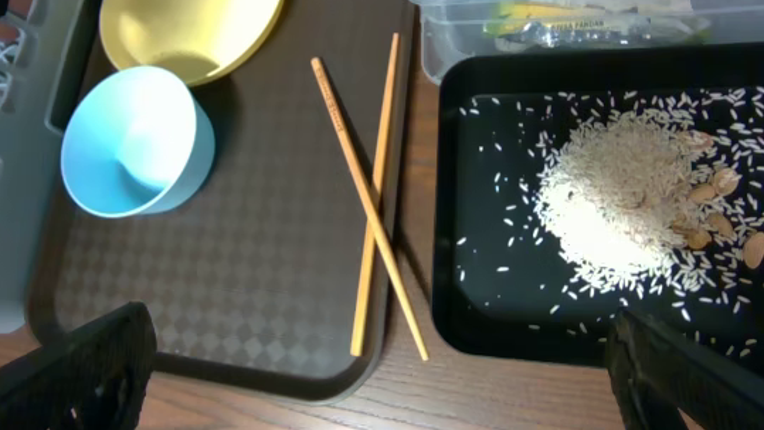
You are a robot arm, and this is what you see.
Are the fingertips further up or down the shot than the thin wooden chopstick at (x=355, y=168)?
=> The fingertips are further down in the shot.
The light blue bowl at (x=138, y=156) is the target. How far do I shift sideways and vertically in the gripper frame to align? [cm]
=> The gripper should go 20.4 centimeters left and 7.5 centimeters down.
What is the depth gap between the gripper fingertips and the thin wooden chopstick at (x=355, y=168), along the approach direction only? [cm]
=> 23.5 centimeters.
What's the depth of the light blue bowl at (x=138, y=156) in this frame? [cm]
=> The depth is 39.1 centimeters.
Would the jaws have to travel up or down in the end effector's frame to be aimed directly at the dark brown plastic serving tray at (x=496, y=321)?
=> You'd move down.
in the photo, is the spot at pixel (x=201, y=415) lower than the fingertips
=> Yes.
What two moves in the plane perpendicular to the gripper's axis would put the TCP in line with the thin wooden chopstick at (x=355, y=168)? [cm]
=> Shift 1.6 centimeters left and 6.1 centimeters down.
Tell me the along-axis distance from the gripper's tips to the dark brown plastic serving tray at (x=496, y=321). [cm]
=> 15.9 centimeters or so.
